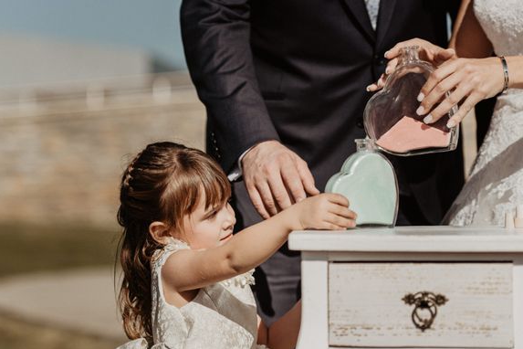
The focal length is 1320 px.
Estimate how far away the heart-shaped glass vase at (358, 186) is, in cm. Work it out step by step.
Opposite edges: (361, 138), (361, 226)
Actual size ≈ 13.8 cm
Apparent size = 226 - 138 = 88 px
Depth = focal length · actual size / apparent size = 1320 · 13.8 / 88 = 207.0 cm
